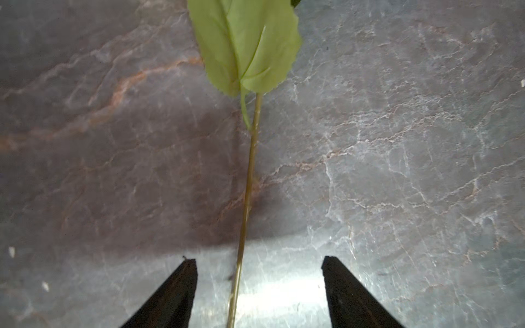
1. How much should the hand move in the plane normal to the approach direction to point right at the leaf at x=247, y=34? A rough figure will do.
Left: 1 centimeter, then up: 10 centimeters.
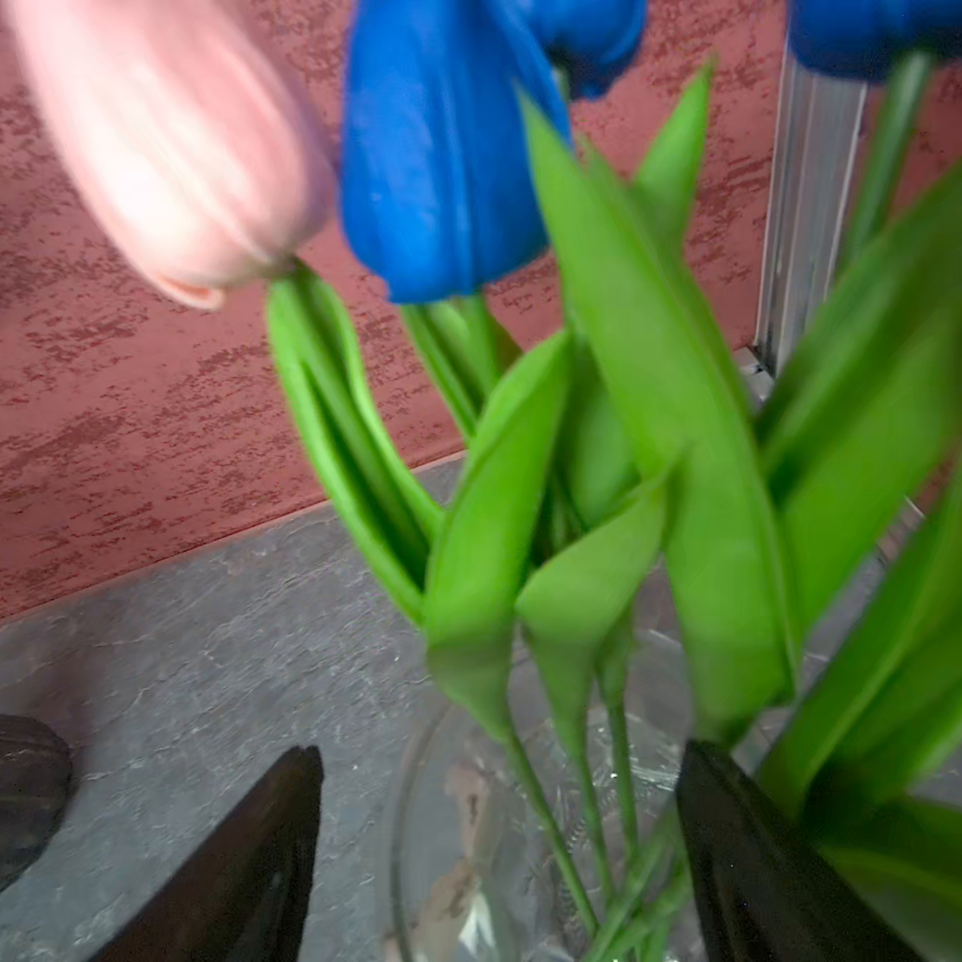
2. How much should the hand move in the plane normal to the approach direction to point right at the blue tulip at x=441, y=215? A rough figure will do.
Left: 1 centimeter, then up: 8 centimeters.
